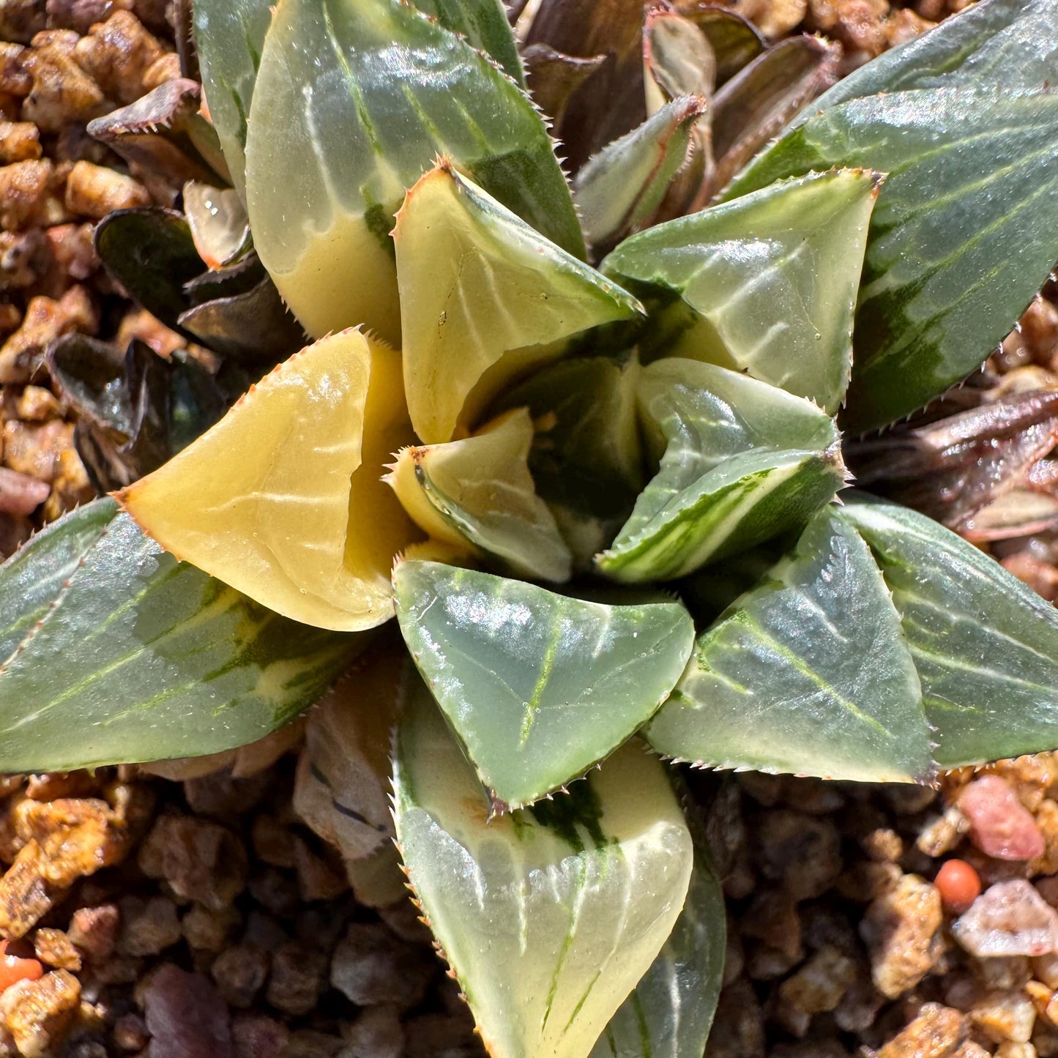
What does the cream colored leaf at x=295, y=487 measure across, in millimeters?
20
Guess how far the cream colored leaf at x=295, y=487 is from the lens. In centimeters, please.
12.4
